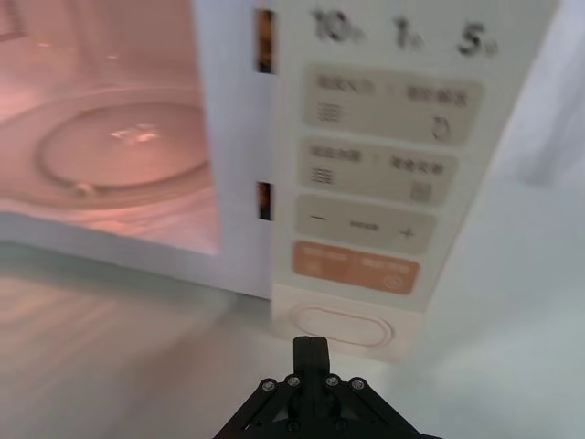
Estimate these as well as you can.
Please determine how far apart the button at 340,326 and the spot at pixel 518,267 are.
About 0.21 metres.

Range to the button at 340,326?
About 0.22 metres.

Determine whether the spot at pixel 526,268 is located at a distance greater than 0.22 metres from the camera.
Yes.

